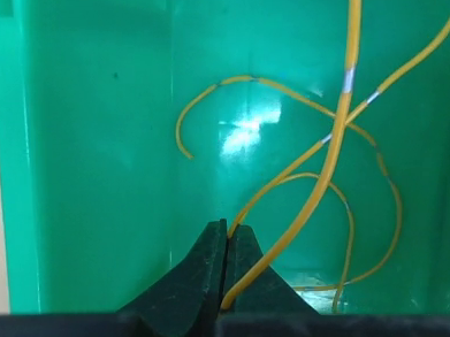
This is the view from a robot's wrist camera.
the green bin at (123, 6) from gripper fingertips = 7.5 centimetres
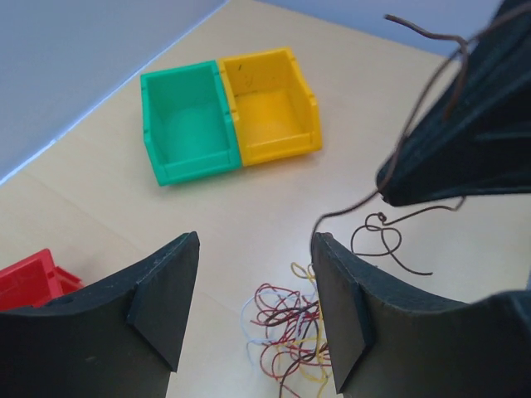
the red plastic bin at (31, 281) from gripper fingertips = 34.3 centimetres
